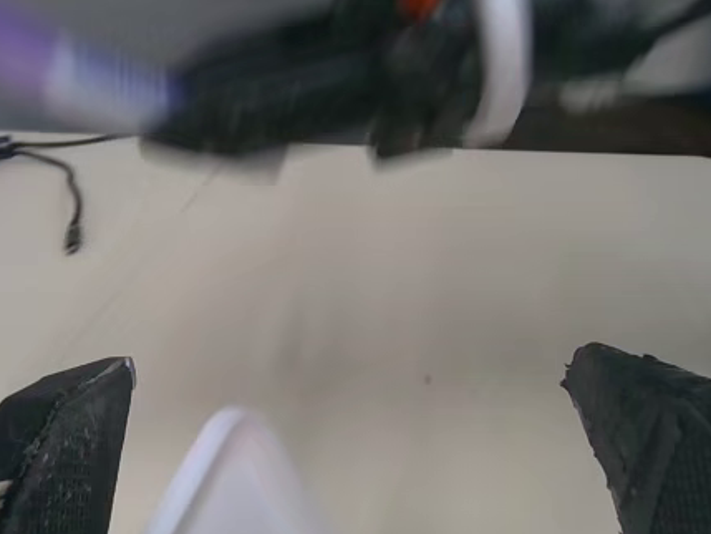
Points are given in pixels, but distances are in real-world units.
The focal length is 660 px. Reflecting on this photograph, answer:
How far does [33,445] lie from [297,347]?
29.9 cm

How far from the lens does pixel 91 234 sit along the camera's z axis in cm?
48.5

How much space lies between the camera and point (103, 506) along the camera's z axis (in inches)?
3.24

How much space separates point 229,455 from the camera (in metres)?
0.175

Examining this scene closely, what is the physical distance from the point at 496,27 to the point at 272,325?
238mm

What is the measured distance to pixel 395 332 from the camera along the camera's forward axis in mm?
372

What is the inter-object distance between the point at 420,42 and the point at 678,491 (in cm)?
14.0

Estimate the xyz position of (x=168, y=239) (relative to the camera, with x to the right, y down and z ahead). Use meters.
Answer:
(-0.136, -0.020, 0.475)

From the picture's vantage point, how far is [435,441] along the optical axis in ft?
0.969

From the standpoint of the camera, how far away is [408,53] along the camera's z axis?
0.611ft

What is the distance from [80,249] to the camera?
0.466m

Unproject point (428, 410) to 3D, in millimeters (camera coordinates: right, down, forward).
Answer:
(35, 69, 314)

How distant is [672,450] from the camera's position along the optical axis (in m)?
0.079

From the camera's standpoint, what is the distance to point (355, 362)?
13.75 inches

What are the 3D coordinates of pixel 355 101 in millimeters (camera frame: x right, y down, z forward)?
(0, -46, 191)

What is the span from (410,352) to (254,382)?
8.4 cm

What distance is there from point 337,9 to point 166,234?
12.35 inches

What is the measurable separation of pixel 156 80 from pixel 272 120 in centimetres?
3.4
